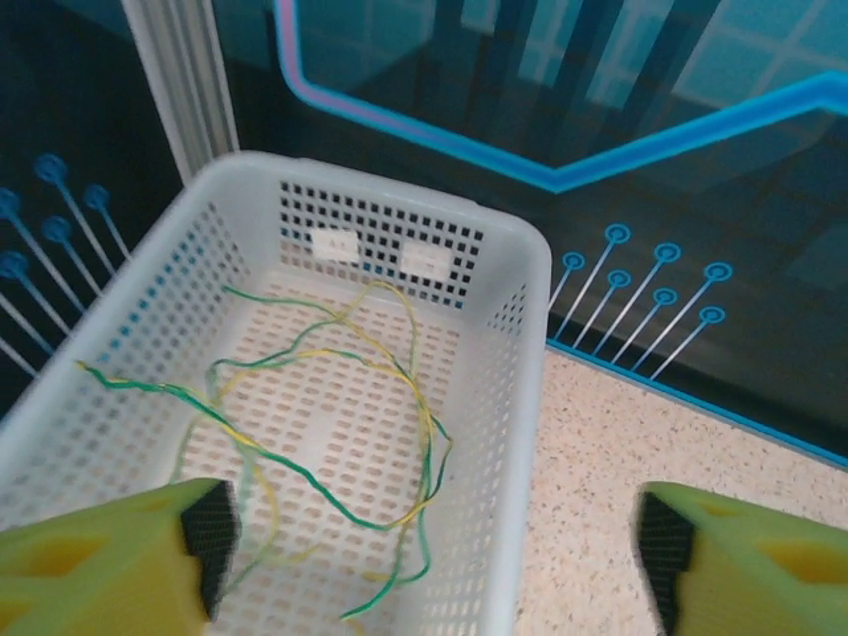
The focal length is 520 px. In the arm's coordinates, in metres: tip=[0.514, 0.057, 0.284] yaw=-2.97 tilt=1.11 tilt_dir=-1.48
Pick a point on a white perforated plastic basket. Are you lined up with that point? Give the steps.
White perforated plastic basket: at (84, 444)
Going straight down, the gripper lands at: (361, 635)
Error right in the picture ≈ -0.169 m
Error up in the picture ≈ 0.085 m
Picture right, in the arm's axes = (cos(yaw), sin(yaw)) = (cos(-2.97), sin(-2.97)) = (-0.985, -0.171)
Picture up, in the arm's axes = (-sin(yaw), cos(yaw)) = (0.171, -0.985)
Move = error right * picture right + error up * picture up = -0.169 * (-0.985, -0.171) + 0.085 * (0.171, -0.985) = (0.181, -0.055) m
Goal = tip + move = (0.514, 0.057) + (0.181, -0.055) = (0.695, 0.002) m
Length of the move = sqrt(0.181^2 + (-0.055)^2) = 0.189 m
Lined up (within 0.02 m)? 0.189 >= 0.02, so no
